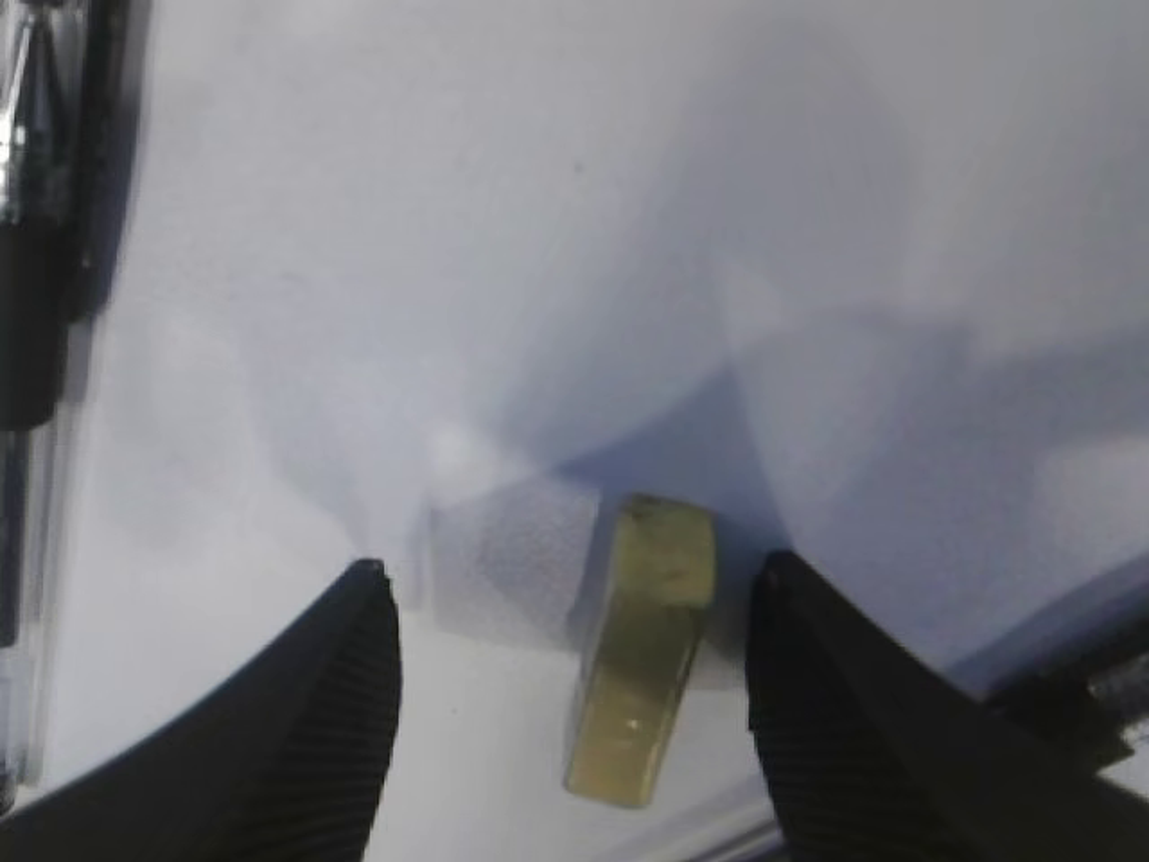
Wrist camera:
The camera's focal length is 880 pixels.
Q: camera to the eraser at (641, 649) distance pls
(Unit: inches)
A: About 4.0 in.
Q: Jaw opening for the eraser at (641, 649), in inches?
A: About 0.5 in.
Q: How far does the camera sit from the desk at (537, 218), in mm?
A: About 106 mm.
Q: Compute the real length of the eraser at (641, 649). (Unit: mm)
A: About 38 mm.
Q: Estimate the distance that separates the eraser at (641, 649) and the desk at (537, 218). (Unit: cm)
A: About 5.2 cm.
